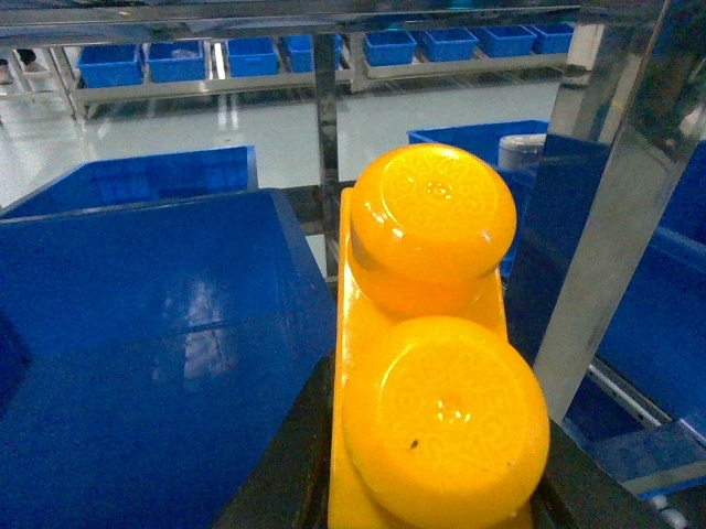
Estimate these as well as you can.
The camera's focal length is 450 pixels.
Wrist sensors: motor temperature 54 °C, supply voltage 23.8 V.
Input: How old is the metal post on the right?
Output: I can't tell the post's age from a photo.
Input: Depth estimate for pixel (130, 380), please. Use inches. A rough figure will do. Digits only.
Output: 19
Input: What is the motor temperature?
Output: The motor temperature is 54 °C.
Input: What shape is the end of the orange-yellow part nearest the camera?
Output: Round, like a dome
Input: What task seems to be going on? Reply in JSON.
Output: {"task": "picking or sorting items using bins"}
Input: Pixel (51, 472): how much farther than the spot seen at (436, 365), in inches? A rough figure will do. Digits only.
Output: 13
